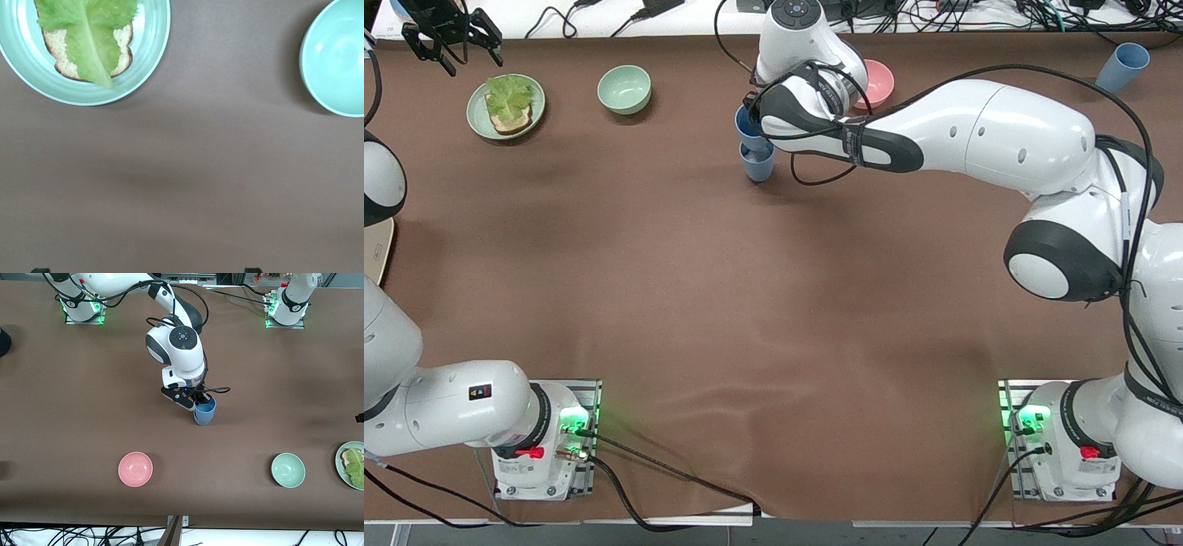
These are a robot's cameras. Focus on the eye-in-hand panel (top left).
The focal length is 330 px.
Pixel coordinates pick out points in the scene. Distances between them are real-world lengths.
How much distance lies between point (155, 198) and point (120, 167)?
0.06 m

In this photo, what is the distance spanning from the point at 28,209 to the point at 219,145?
0.28 meters

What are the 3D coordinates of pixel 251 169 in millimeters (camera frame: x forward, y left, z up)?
(441, -92, -44)

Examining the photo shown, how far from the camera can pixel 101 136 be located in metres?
0.42

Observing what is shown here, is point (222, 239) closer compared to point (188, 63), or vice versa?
point (188, 63)

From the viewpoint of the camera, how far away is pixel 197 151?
43.1 cm

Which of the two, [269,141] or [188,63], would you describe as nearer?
[188,63]

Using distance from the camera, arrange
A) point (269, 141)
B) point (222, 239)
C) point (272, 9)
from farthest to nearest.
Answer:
point (222, 239) → point (269, 141) → point (272, 9)

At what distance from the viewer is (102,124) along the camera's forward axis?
416mm

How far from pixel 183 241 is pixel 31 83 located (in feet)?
0.94

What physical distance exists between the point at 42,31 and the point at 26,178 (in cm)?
19.1

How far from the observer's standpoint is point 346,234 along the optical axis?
0.47 m

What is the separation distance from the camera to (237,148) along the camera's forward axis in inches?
17.04

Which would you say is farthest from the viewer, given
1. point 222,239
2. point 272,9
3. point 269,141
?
point 222,239

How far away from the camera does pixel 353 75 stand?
0.41 m

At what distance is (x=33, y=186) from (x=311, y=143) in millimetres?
375

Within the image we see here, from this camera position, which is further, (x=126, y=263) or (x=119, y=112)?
(x=126, y=263)

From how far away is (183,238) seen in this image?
458 millimetres

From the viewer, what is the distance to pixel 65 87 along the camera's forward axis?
1.284ft

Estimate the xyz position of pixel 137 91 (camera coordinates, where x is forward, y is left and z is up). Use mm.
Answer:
(410, 55, 56)

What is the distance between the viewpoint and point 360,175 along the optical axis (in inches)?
17.76

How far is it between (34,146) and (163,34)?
0.711ft

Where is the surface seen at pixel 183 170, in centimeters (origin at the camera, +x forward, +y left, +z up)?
(43.6, -0.2, -4.6)
